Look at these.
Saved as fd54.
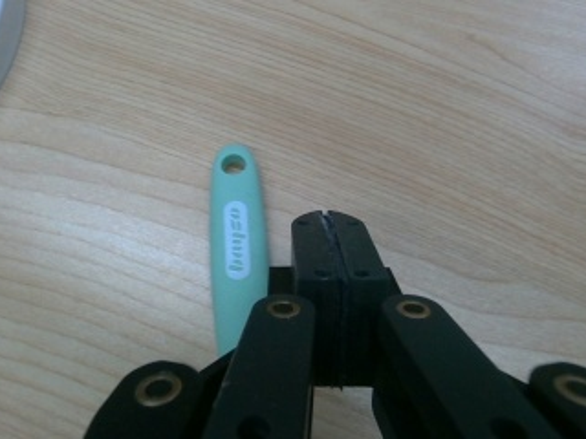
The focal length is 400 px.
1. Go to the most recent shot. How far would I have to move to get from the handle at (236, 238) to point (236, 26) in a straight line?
9.4 cm
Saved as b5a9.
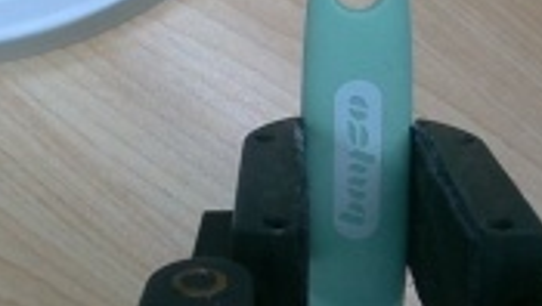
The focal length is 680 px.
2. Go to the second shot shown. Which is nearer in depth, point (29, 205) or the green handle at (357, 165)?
the green handle at (357, 165)
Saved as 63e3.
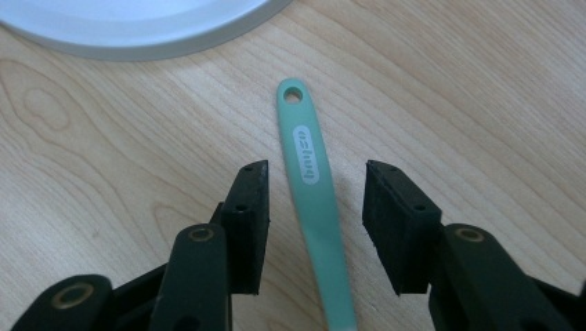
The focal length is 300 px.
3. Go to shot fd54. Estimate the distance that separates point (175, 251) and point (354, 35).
11.0 cm
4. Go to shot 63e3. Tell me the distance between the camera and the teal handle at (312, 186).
12.3 cm
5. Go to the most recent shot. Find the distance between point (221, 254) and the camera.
6.2 cm
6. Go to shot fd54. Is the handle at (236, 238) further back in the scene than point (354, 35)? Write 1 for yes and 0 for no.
0
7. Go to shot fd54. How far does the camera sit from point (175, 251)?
12.5 cm
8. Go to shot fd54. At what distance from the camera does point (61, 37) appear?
15.7 cm
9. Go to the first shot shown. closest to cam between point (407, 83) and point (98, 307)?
point (98, 307)
